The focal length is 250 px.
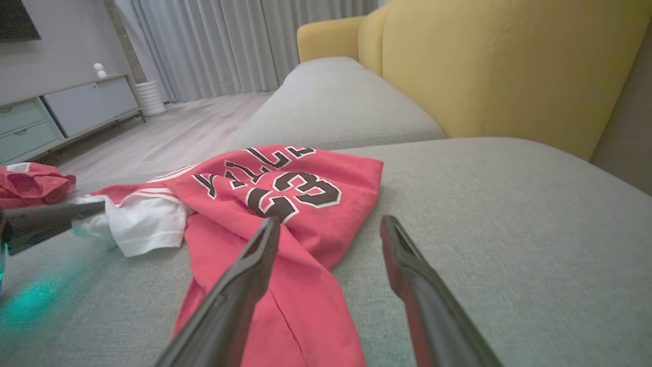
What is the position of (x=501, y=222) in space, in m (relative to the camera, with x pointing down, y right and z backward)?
(0.017, 0.162, -0.229)

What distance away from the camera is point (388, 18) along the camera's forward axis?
1237 millimetres

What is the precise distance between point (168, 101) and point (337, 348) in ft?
14.538

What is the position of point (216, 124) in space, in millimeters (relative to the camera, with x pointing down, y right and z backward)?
(-724, -998, -2268)

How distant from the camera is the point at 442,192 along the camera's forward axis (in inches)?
10.84

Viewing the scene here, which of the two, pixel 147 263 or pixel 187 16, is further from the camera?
pixel 187 16

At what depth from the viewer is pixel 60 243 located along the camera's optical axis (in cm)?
27.0

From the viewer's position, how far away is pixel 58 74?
2014mm

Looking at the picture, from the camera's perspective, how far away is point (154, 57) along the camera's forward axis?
10.713ft

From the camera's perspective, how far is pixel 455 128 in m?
0.596

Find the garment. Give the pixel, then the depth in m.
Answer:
(285, 193), 0.221 m

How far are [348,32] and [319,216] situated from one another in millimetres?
2741

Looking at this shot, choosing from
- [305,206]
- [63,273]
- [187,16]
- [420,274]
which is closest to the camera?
[420,274]

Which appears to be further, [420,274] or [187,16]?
[187,16]

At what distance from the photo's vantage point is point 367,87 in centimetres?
90.0

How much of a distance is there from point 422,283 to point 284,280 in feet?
0.358

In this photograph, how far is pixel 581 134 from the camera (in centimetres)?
51.3

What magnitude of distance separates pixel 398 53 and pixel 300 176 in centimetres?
105.3

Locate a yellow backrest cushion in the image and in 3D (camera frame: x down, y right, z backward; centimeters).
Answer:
(509,67), at (-25.7, 34.3, -45.7)
